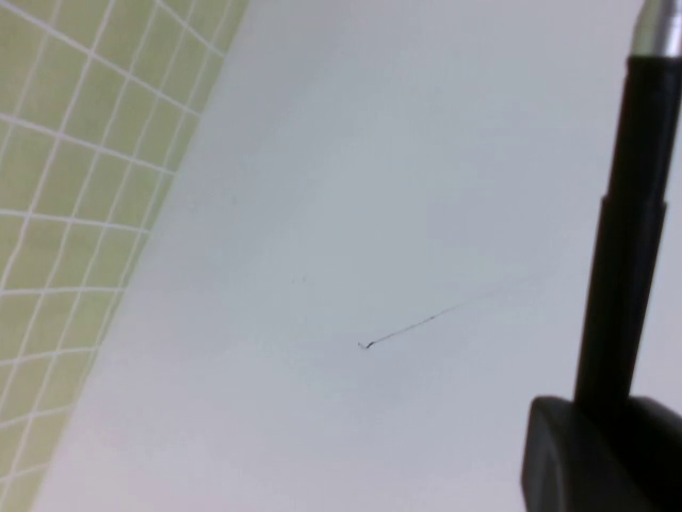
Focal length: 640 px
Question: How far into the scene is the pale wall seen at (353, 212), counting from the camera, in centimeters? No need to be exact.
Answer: 46

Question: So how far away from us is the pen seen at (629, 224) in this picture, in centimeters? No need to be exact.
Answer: 9

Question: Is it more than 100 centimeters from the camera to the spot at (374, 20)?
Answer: no

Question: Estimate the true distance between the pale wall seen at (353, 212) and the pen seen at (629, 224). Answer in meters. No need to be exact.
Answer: 0.38

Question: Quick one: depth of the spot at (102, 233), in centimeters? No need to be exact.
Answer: 43

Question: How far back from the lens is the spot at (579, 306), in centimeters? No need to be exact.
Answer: 42

